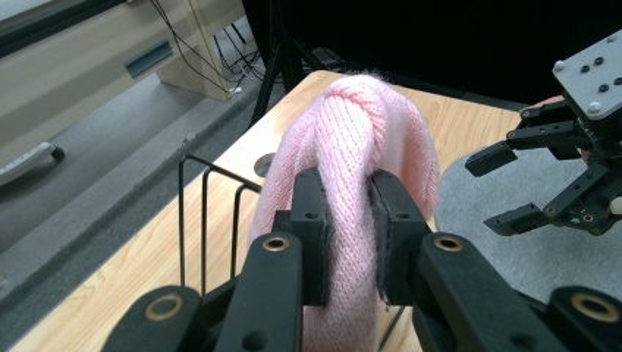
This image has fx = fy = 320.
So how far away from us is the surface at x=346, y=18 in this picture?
1.38 meters
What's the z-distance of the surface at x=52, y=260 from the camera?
1.13 meters
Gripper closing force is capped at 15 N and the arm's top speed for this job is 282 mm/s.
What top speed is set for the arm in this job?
282 mm/s
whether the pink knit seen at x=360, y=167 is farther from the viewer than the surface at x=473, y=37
no
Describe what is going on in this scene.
A black robot gripper is holding a folded piece of knitted fabric above a light wooden table. A second gripper is at the right over a grey mat, and a black wire rack stands on the left side of the table. Behind the table are a grey floor, some loose cables and a dark backdrop.
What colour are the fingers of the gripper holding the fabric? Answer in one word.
Black
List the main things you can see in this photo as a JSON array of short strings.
["pink knitted item", "black gripper fingers", "second robot gripper", "wooden table", "black wire rack", "round grey mat", "cables", "grey floor"]
